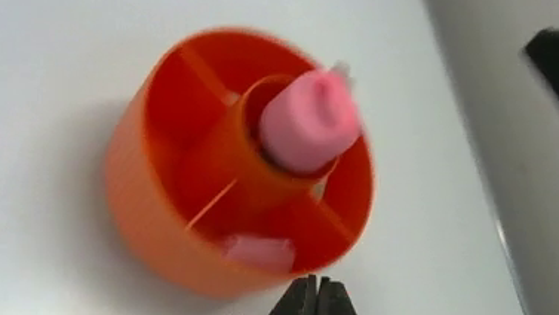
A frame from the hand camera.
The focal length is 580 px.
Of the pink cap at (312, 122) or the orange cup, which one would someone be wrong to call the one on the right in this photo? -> The orange cup.
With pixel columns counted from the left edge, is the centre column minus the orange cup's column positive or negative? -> Positive.
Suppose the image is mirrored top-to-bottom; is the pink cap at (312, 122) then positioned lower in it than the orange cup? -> Yes.
